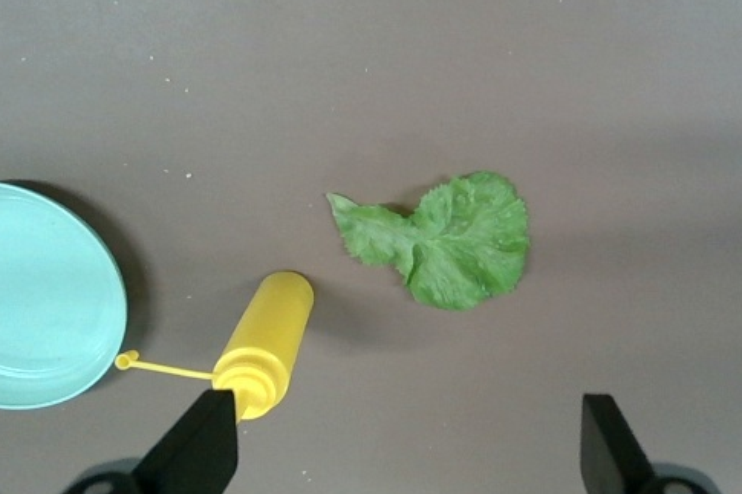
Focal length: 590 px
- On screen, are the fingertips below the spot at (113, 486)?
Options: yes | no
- no
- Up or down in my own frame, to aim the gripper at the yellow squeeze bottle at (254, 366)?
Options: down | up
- down
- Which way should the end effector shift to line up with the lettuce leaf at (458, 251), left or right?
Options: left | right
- right
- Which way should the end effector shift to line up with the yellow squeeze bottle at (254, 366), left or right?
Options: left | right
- left
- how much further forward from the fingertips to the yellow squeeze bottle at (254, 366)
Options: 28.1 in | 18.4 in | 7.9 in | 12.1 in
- 7.9 in
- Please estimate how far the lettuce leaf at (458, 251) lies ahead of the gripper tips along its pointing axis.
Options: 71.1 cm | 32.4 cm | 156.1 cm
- 32.4 cm
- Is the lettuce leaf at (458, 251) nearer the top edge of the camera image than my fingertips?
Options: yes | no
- yes
